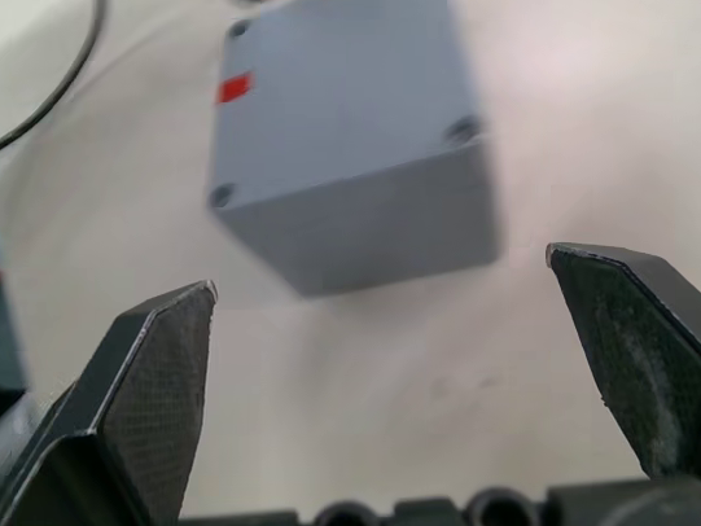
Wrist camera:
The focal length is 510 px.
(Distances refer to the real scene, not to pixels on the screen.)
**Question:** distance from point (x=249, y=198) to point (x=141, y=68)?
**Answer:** About 6.8 inches

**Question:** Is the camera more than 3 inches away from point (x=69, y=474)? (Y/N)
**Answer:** N

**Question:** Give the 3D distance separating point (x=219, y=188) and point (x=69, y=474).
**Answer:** About 3.4 inches

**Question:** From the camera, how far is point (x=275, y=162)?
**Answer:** About 5.2 inches

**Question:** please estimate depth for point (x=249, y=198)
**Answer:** About 5.1 inches

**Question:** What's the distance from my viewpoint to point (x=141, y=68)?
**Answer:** About 10.1 inches

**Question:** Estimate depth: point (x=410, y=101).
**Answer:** About 5.0 inches

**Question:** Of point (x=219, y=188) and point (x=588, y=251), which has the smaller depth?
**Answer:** Point (x=588, y=251)

